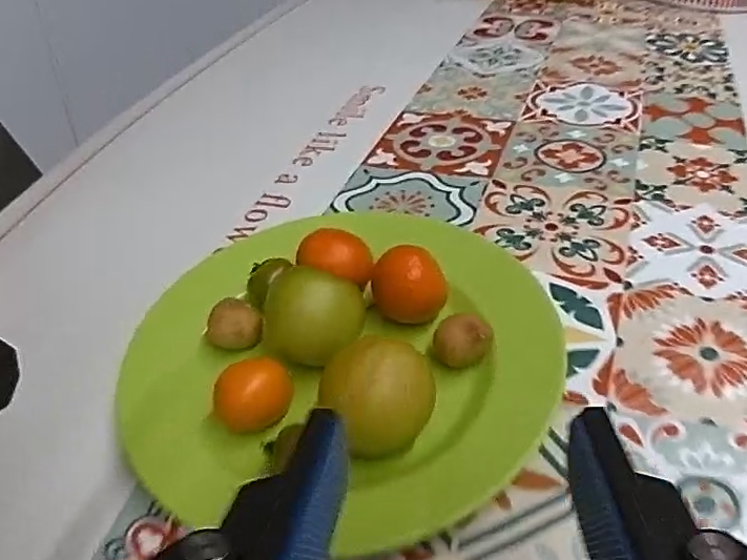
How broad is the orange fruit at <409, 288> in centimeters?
3.7

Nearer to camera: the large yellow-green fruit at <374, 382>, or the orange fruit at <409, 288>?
large yellow-green fruit

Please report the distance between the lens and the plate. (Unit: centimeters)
27.4

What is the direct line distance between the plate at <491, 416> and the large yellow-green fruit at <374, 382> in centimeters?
5.6

